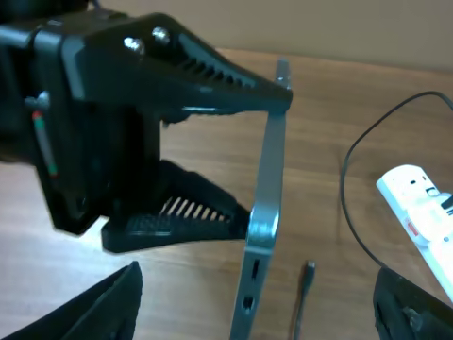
Lining my fingers up with the socket near 444,240 takes a sideways move of 229mm right.
Along the tool axis, the socket near 444,240 sits beyond the tool tip by 234mm.
My fingers reach the phone near 260,247 once I move 1mm right, 20mm up and 9mm back.
